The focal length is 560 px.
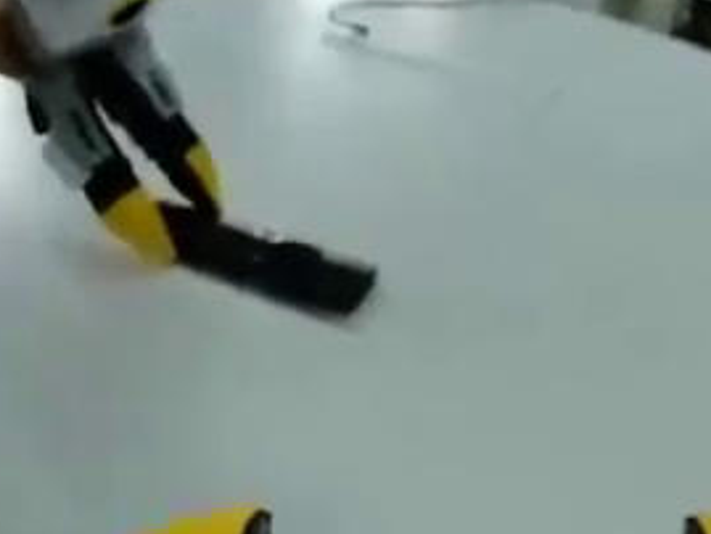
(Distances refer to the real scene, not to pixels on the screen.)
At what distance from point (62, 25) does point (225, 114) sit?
0.800 feet

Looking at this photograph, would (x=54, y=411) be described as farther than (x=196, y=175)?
No

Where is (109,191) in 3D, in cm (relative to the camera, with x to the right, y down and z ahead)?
(-13.3, -3.8, 27.7)

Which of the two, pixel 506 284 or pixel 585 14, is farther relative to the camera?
pixel 585 14

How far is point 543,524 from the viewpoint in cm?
19.2

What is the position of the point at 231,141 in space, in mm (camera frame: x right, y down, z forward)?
(-100, -97, 428)

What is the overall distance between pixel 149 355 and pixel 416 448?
133 millimetres

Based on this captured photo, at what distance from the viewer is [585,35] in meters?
0.78

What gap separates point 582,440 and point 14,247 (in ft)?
1.14

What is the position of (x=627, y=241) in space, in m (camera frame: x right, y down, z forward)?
(0.179, -0.016, 0.339)

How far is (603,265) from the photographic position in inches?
12.58

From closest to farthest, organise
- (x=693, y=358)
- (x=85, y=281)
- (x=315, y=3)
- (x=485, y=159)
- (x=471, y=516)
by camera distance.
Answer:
(x=471, y=516) → (x=693, y=358) → (x=85, y=281) → (x=485, y=159) → (x=315, y=3)

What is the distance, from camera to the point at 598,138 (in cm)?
46.6

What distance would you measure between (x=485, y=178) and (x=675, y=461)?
0.25 metres

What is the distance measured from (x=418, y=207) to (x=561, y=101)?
272mm

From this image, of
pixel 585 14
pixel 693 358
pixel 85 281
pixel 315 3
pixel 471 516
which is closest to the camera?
pixel 471 516

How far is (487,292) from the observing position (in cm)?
29.9

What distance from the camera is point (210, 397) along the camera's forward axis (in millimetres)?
241

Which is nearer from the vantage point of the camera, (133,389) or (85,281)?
(133,389)

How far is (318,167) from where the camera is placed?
40.0cm

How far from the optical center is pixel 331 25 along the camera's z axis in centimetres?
70.8

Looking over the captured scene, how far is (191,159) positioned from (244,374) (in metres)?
0.14

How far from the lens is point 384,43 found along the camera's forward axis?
0.64 metres
